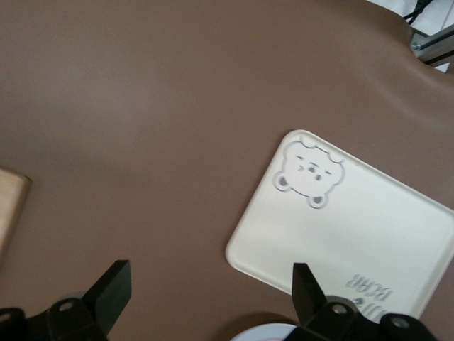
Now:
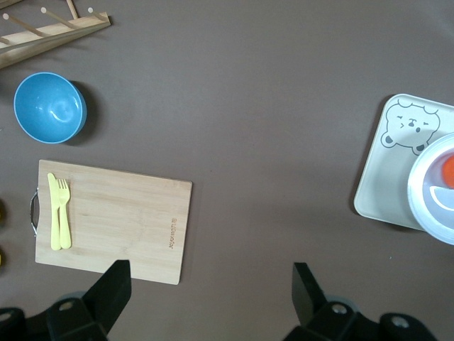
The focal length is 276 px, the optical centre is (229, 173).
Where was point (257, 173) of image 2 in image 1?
[115, 186]
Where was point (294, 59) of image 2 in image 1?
[188, 58]
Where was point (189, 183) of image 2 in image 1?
[19, 179]
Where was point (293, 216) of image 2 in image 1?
[149, 249]
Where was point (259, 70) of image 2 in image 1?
[143, 60]
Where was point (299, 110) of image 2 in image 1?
[182, 120]
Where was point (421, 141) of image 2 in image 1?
[319, 192]
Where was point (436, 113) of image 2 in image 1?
[341, 163]
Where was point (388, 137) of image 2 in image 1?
[282, 178]
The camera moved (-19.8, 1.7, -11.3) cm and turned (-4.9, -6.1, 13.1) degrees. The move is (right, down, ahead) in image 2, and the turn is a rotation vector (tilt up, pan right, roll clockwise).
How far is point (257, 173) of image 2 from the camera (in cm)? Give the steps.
Same point in image 1: (115, 186)
Lens distortion: small
Without the rotation = (115, 186) rotated by (4.9, 6.1, -13.1) degrees = (151, 184)
Shift in x = 151 - 257 = -106 px
Pixels from centre = 151 - 229 = -78 px
Depth = (focal length * move right - pixels from centre * move ahead) / shift = (276 * (-19.8) - (-78) * (-11.3)) / (-106) = (-5464.8 - 881.4) / (-106) = -6346.2 / (-106) = 59.9 cm
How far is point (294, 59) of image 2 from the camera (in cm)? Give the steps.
Same point in image 1: (188, 58)
Lens distortion: small
Without the rotation = (188, 58) rotated by (4.9, 6.1, -13.1) degrees = (188, 41)
Shift in x = 188 - 294 = -106 px
Pixels from centre = 188 - 229 = -41 px
Depth = (focal length * move right - pixels from centre * move ahead) / shift = (276 * (-19.8) - (-41) * (-11.3)) / (-106) = (-5464.8 - 463.3) / (-106) = -5928.1 / (-106) = 55.9 cm
